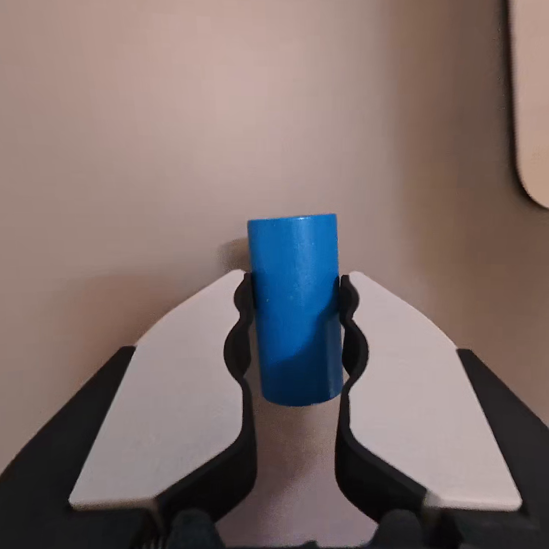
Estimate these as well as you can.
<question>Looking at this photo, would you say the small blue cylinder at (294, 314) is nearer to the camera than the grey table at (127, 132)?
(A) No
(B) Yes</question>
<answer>(B)</answer>
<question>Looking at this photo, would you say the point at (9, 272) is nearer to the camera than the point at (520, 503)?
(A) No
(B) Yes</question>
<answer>(A)</answer>
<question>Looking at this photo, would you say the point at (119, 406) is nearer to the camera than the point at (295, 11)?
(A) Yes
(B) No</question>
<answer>(A)</answer>
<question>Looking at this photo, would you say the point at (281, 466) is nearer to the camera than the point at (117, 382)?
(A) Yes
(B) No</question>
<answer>(B)</answer>
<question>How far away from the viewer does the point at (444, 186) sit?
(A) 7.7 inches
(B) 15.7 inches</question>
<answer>(A)</answer>
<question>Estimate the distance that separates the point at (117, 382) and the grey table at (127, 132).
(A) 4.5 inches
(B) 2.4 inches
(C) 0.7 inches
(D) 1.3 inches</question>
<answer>(A)</answer>
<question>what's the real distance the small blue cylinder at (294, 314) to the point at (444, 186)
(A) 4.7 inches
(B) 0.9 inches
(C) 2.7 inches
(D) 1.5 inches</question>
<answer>(A)</answer>
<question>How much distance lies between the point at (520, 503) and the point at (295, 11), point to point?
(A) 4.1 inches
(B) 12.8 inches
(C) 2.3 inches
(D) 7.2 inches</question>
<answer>(D)</answer>
